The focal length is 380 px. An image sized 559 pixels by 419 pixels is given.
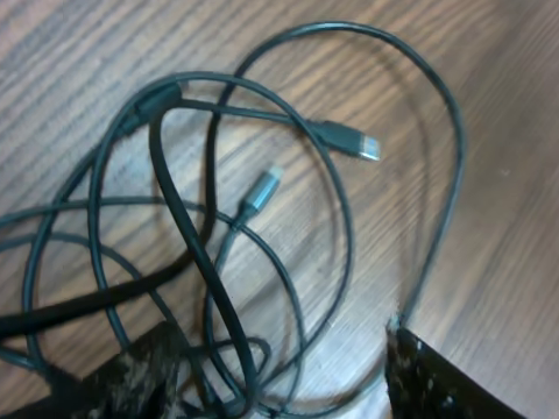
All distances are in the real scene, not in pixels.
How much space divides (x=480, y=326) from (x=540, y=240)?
0.078 metres

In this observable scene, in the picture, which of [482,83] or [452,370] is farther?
[482,83]

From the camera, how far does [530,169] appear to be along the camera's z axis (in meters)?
0.259

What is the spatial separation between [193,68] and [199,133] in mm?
35

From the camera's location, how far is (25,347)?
172 mm

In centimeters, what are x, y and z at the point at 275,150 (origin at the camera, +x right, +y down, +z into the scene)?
(-0.2, -3.2, 20.9)

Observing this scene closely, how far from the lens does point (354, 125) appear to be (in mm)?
223

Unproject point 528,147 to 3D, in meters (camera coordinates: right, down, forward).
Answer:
(0.175, -0.044, 0.260)

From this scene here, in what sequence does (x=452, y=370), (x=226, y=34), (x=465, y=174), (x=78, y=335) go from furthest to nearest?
(x=465, y=174), (x=226, y=34), (x=78, y=335), (x=452, y=370)

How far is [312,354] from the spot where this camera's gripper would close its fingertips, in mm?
124

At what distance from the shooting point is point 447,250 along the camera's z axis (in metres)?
0.237

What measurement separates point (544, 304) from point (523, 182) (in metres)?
0.087

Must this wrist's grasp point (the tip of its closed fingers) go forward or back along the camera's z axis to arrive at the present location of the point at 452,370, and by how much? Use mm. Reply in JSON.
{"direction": "back", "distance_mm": 26}

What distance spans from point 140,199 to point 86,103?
0.173 feet

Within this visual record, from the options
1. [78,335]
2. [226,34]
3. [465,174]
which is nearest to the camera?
[78,335]

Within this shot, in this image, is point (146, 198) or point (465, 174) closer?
point (146, 198)

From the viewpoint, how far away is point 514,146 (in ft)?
0.839

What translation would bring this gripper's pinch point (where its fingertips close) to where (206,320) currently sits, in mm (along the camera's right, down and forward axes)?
(-38, 23, 98)

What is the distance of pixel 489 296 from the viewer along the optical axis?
244mm

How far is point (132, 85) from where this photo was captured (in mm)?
190

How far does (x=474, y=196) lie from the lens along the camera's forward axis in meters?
0.245

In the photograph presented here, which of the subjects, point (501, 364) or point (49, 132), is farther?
point (501, 364)

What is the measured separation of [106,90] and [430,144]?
0.188 meters

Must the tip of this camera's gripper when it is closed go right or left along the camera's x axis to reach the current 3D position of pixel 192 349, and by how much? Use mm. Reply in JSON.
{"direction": "left", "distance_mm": 45}

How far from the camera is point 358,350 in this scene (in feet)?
0.711

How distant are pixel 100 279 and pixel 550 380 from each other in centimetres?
29.5

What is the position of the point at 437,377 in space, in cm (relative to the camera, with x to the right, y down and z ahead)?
(2.8, 3.0, 6.6)
